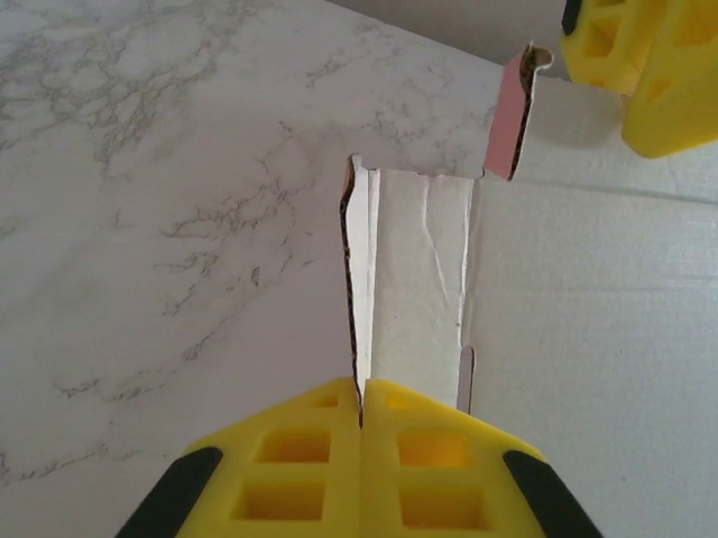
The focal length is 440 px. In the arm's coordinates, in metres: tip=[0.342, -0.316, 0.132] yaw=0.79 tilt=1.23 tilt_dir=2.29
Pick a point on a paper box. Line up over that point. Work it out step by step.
Paper box: at (572, 269)
Going straight down, the gripper lands at: (302, 515)
Offset right in the picture ≈ 0.060 m
Offset up in the picture ≈ 0.043 m
Picture right, in the arm's axes = (cos(yaw), sin(yaw)) = (cos(0.79), sin(0.79)) = (0.704, 0.710)
Picture up, in the arm's axes = (-sin(yaw), cos(yaw)) = (-0.710, 0.704)
Move = offset right × picture right + offset up × picture up = 0.060 × (0.704, 0.710) + 0.043 × (-0.710, 0.704) = (0.012, 0.073) m
Target = tip + move = (0.342, -0.316) + (0.012, 0.073) = (0.354, -0.243) m
Length of the move = √(0.012² + 0.073²) = 0.074 m
Lined up before the move (within 0.02 m)? 0.074 ≥ 0.02, so no
